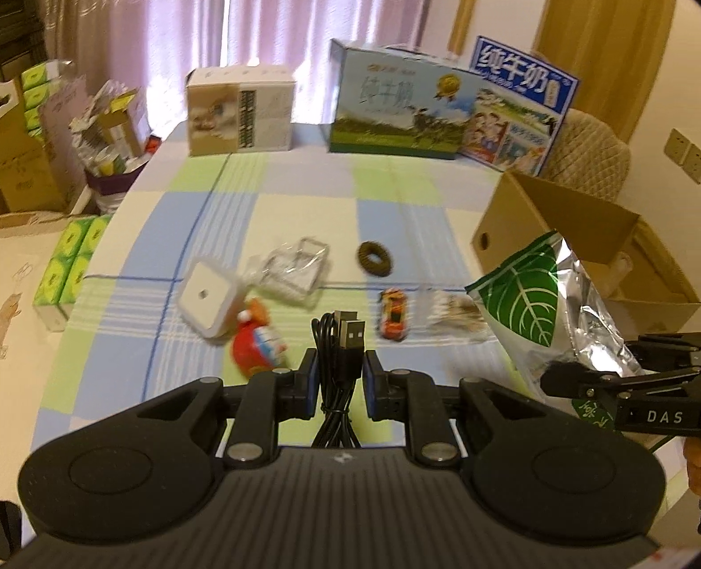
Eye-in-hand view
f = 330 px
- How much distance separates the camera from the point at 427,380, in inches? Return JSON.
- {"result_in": 3.8}
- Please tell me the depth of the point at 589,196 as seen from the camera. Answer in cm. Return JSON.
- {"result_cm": 38.2}
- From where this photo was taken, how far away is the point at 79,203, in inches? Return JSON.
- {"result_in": 30.9}
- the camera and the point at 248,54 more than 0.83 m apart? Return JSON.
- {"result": true}
